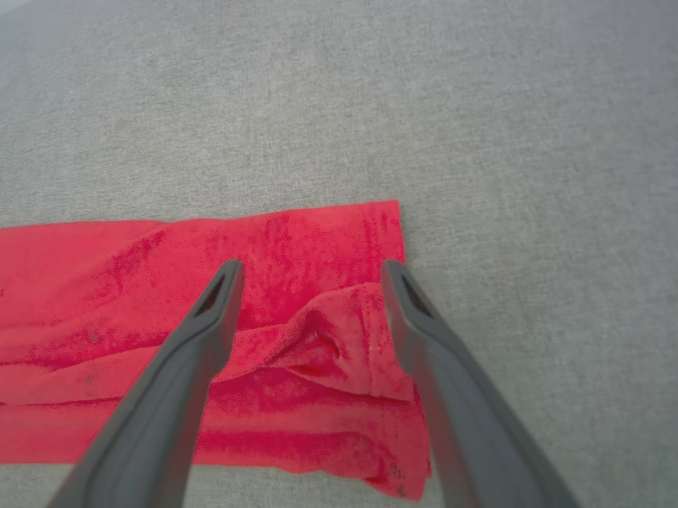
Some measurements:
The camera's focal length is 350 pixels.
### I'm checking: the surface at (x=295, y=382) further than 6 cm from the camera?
Yes

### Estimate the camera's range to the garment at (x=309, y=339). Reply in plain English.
The depth is 15.1 cm.

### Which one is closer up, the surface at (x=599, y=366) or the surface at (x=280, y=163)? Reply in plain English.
Should be the surface at (x=599, y=366).

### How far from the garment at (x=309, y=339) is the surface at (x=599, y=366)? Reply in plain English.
~12.2 cm

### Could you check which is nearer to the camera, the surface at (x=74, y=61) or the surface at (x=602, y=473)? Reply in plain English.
That's the surface at (x=602, y=473).

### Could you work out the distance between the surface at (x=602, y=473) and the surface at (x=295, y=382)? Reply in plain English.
Around 13.0 cm, point to point.

